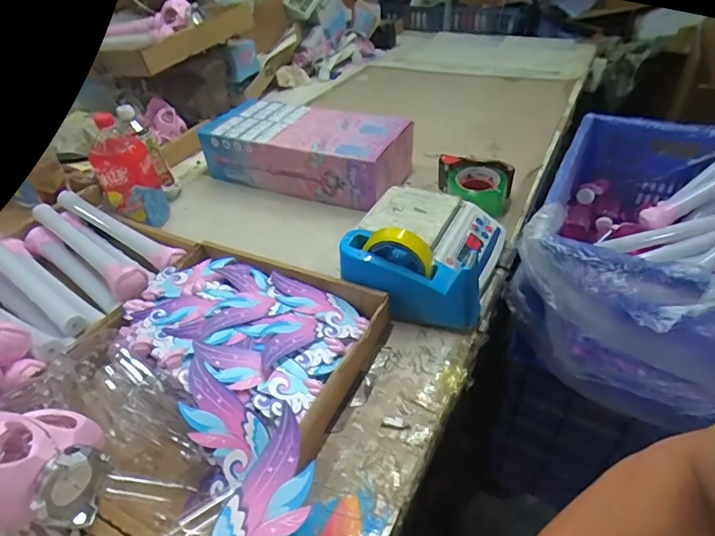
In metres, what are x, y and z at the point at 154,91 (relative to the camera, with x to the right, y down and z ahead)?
(-0.525, -0.459, 1.163)

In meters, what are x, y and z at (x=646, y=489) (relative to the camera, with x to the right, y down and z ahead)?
(0.203, 0.156, 0.316)

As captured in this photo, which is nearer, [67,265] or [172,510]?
[172,510]

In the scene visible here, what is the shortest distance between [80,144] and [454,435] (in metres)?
1.041

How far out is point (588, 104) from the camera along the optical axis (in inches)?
67.16

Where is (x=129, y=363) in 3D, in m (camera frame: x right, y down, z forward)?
(-0.275, 0.115, 0.541)

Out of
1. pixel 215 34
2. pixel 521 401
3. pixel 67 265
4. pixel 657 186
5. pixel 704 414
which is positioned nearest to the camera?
pixel 704 414

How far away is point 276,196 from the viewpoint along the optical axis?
3.024 ft

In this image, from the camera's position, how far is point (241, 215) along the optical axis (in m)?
0.867

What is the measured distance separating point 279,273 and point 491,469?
0.724 m

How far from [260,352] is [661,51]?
2.451 meters

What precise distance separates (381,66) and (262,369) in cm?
134.3

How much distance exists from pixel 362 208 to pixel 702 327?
0.562m

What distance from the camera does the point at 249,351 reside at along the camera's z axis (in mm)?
548

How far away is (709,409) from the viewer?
585mm

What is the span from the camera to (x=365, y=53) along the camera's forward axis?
5.399ft

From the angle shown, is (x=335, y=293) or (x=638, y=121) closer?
(x=335, y=293)

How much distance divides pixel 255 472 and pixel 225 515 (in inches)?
1.45

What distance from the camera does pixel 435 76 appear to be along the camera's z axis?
157.1 cm

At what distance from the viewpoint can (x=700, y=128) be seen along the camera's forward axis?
0.855m

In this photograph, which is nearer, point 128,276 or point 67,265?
point 128,276

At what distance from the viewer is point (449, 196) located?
0.743 m

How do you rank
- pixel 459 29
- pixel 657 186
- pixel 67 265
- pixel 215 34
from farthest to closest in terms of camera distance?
pixel 459 29, pixel 215 34, pixel 657 186, pixel 67 265
